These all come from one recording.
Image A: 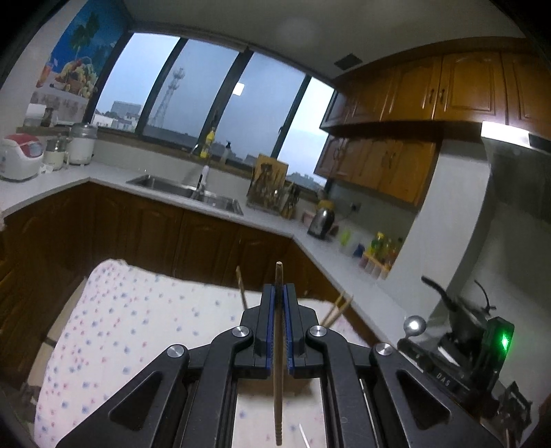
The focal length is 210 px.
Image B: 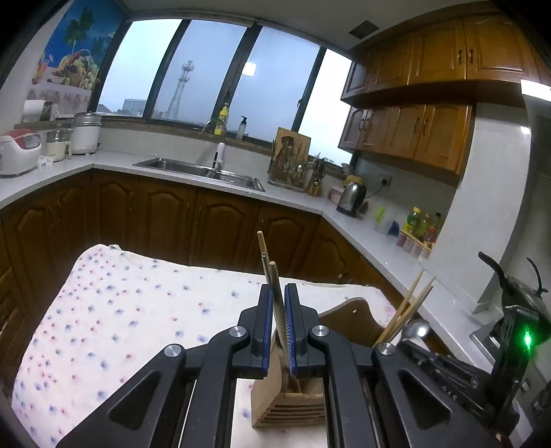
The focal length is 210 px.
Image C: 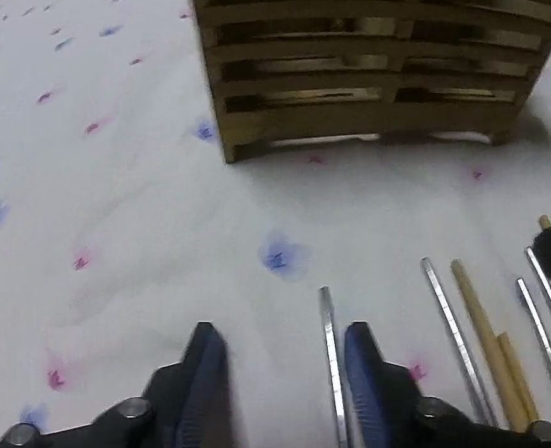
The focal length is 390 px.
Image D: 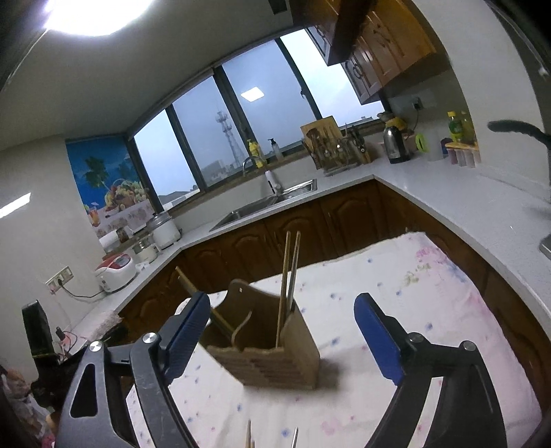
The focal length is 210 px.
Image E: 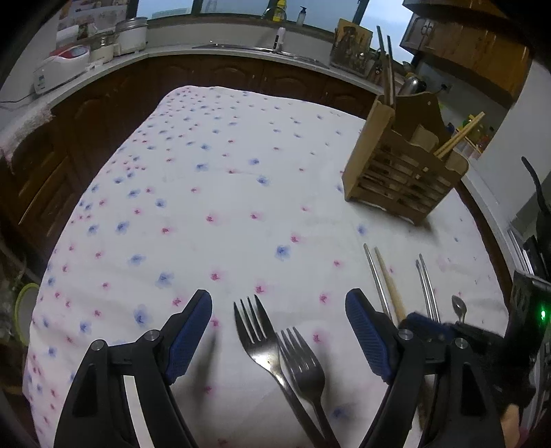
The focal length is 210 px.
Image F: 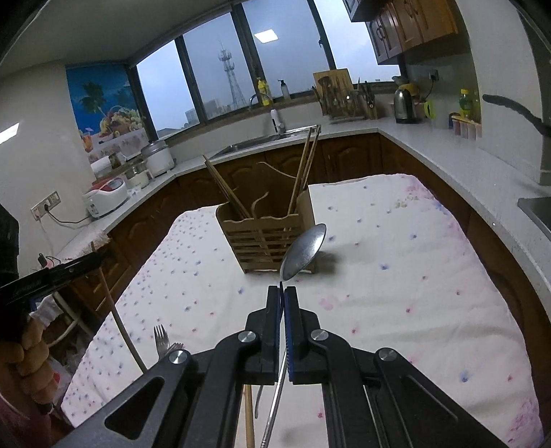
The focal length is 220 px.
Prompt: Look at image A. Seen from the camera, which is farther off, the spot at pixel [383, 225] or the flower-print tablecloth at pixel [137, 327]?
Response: the spot at pixel [383, 225]

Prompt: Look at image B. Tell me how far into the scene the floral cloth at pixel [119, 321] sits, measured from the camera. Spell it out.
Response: two hundred thirty-three millimetres

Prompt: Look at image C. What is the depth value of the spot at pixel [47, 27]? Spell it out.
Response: two hundred forty-seven millimetres

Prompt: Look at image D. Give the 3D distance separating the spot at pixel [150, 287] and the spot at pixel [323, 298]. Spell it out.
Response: one thousand one hundred fifty-five millimetres

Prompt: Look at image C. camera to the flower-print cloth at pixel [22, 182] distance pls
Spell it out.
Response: one hundred sixty-three millimetres

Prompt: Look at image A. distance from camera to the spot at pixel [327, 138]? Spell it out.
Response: one thousand eight hundred ninety millimetres

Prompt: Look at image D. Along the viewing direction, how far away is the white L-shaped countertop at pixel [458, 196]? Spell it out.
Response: four hundred fifty-two millimetres

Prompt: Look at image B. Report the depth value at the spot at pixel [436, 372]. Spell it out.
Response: one hundred twenty-one millimetres

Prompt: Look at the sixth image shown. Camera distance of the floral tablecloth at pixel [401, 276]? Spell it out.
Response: three hundred six millimetres

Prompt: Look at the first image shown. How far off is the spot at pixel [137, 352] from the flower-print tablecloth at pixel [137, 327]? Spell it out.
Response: sixty-six millimetres

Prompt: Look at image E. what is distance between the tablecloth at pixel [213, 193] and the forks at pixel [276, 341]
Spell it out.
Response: one hundred seventy-one millimetres

